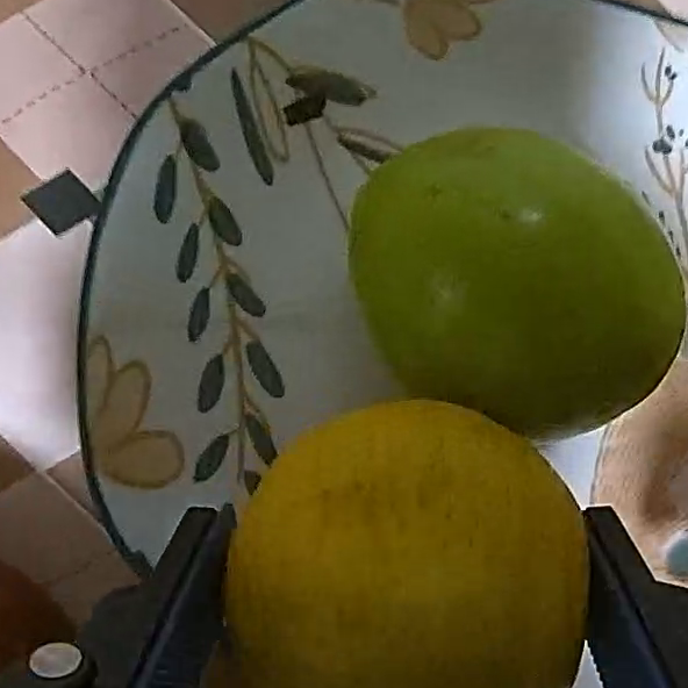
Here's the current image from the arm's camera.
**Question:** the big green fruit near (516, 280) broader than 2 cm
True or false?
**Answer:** true

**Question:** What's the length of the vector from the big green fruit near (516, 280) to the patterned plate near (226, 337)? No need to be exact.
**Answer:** 6 cm

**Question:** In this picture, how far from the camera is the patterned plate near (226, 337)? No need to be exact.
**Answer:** 14 cm

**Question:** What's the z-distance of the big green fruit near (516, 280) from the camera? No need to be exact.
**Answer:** 10 cm

